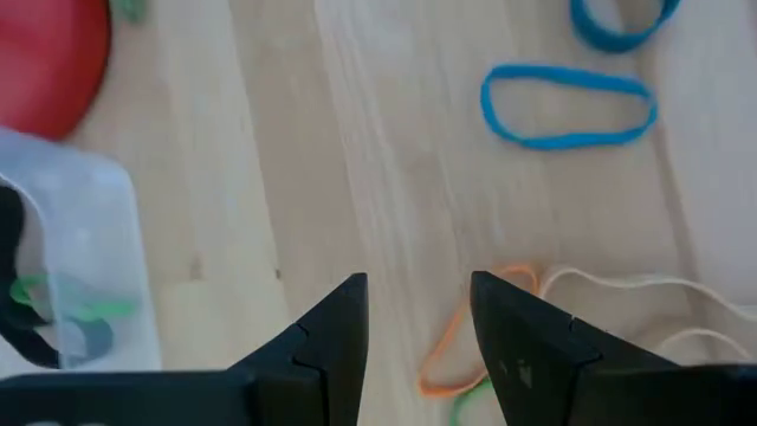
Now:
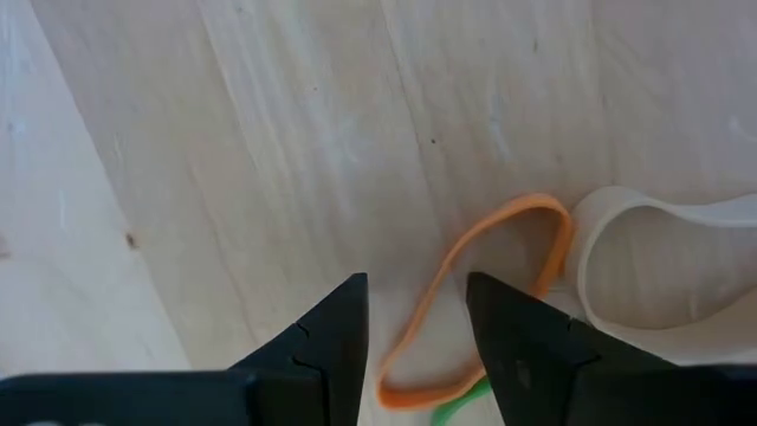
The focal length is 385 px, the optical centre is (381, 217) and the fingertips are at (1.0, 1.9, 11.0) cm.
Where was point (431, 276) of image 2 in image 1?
[457, 307]
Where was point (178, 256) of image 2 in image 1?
[304, 285]
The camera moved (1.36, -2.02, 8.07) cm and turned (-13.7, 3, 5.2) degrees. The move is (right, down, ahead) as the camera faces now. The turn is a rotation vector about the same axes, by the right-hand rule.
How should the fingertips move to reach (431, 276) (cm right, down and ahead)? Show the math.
Same point in image 1: (457, 307)
Lens distortion: small
With the camera's turn undone = (457, 307) rotated by (13.7, -3, -5.2) degrees = (438, 207)
Disparity in y = 207 - 276 = -69 px
Pixels from centre = 207 - 217 = -10 px
Depth = (focal length · move down - pixels from centre · move ahead) / disparity = (385 · (-2.02) - (-10) · 8.07) / (-69) = (-777.7 - (-80.7)) / (-69) = -697 / (-69) = 10.1 cm
Right of the camera = (x - centre x) · depth / focal length = (431 - 381) · 10.1 / 385 = 1.3 cm
Down from the camera = (y - centre y) · depth / focal length = (276 - 217) · 10.1 / 385 = 1.5 cm
Offset = (right, down, depth) - fingertips = (1.3, 1.5, 10.1) - (1.0, 1.9, 11.0) = (0.3, -0.4, -0.9) cm
Between the fingers? yes
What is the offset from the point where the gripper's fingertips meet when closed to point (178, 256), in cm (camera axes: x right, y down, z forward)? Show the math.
Same point in image 1: (304, 285)
Lens distortion: small
With the camera's turn undone = (304, 285) rotated by (13.7, -3, -5.2) degrees = (286, 200)
Disparity in x = 286 - 178 = 108 px
Pixels from centre = 286 - 381 = -95 px
Depth = (focal length · move right - pixels from centre · move ahead) / disparity = (385 · 1.36 - (-95) · 8.07) / 108 = (523.6 - (-766.65)) / 108 = 1290.25 / 108 = 11.9 cm
Right of the camera = (x - centre x) · depth / focal length = (178 - 381) · 11.9 / 385 = -6.3 cm
Down from the camera = (y - centre y) · depth / focal length = (256 - 217) · 11.9 / 385 = 1.2 cm
Offset = (right, down, depth) - fingertips = (-6.3, 1.2, 11.9) - (1.0, 1.9, 11.0) = (-7.3, -0.7, 0.9) cm
Between the fingers? no
